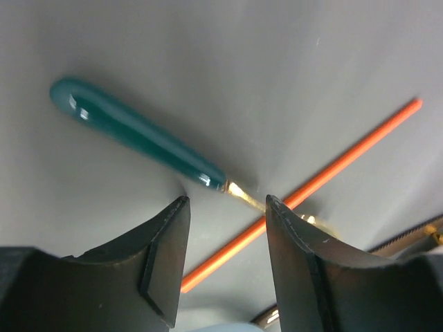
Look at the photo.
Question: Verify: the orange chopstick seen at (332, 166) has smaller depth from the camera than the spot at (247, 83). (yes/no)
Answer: no

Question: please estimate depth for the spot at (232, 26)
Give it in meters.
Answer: 0.107 m

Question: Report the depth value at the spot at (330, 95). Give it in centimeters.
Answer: 13.6 cm

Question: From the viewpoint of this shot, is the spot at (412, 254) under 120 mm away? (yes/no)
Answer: no

